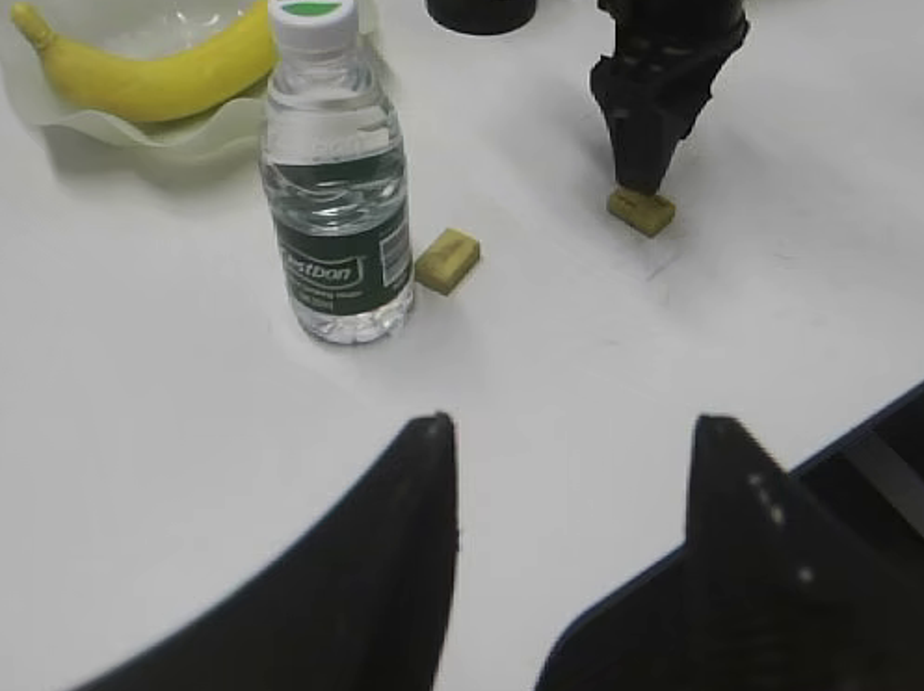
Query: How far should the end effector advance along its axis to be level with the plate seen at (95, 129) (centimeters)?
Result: 36.7cm
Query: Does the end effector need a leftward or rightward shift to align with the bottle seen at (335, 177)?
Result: left
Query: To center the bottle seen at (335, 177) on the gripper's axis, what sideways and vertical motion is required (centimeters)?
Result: 8.9cm to the left, 3.2cm down
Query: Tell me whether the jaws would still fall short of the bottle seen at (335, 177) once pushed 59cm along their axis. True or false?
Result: false
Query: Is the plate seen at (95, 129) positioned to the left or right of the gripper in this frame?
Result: left
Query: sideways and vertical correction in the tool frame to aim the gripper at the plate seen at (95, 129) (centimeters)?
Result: 24.2cm to the left, 4.5cm down
